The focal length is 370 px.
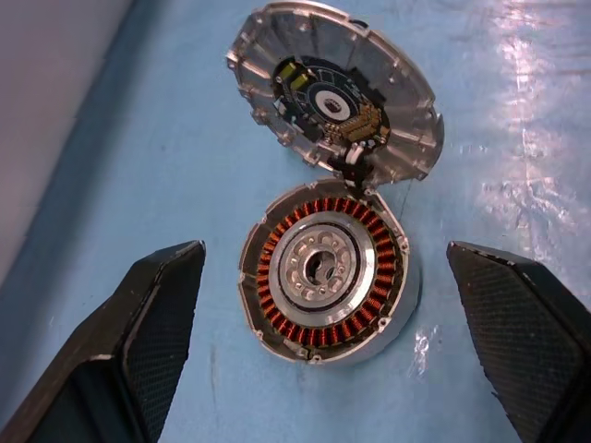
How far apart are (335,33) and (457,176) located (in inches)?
4.71

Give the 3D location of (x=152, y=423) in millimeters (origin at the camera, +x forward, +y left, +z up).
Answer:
(70, 28, -39)

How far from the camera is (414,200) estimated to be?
0.201 meters

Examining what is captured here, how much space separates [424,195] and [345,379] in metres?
0.107

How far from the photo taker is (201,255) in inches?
4.00

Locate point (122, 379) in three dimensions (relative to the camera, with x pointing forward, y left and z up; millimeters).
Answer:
(60, 29, -26)

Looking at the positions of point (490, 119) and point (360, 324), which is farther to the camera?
point (490, 119)

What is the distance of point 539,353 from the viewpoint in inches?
2.67

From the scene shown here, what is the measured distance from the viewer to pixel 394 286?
160mm

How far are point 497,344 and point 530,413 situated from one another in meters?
0.015

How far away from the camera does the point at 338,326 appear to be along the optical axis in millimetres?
167

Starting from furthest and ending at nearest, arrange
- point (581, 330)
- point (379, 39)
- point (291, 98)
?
point (291, 98), point (379, 39), point (581, 330)

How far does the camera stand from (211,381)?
8.91 inches

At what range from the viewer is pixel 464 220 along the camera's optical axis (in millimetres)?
183

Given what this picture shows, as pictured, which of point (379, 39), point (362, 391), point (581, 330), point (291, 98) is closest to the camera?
point (581, 330)

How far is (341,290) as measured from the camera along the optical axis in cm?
17.1

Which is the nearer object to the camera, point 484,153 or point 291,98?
point 291,98

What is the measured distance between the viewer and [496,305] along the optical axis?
8.2 cm

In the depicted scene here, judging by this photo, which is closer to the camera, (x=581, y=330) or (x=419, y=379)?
(x=581, y=330)

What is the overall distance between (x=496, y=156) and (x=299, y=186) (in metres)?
0.105

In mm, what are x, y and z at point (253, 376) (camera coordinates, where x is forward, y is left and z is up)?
(212, 24, -89)

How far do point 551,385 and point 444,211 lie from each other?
13.4 cm

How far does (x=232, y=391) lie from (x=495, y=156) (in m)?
0.199
